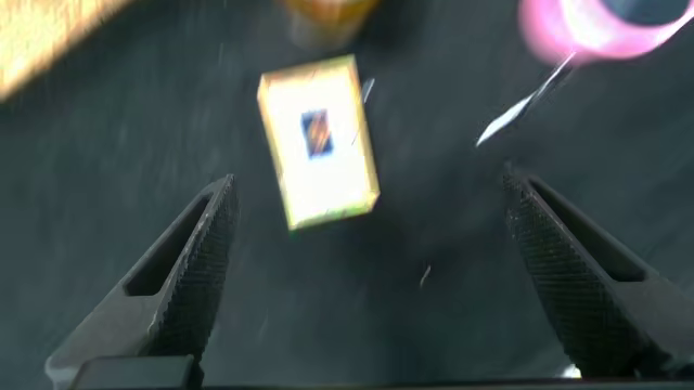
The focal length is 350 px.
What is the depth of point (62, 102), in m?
0.235
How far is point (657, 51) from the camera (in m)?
0.257
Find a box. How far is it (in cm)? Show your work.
Position in the image: (309, 93)
Edges: (303, 66), (337, 219)
Apparent size = √((337 - 303)² + (219 - 66)²) = 157 px
Physical size ≈ 11.1 cm
Distance from the camera = focal length × physical size / apparent size = 350 × 11.1 / 157 = 24.7 cm
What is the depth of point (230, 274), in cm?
26.8
